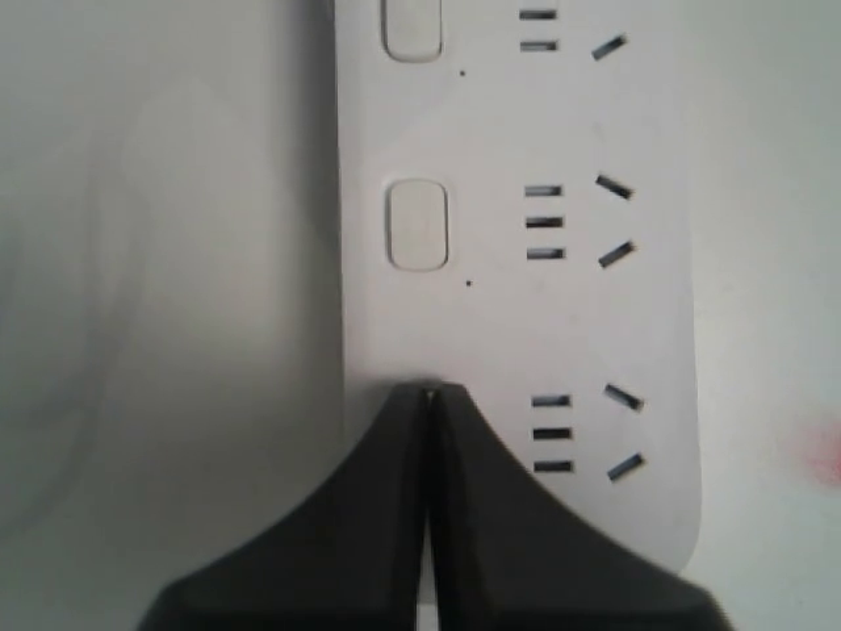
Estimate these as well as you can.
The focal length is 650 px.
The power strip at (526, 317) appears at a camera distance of five inches.
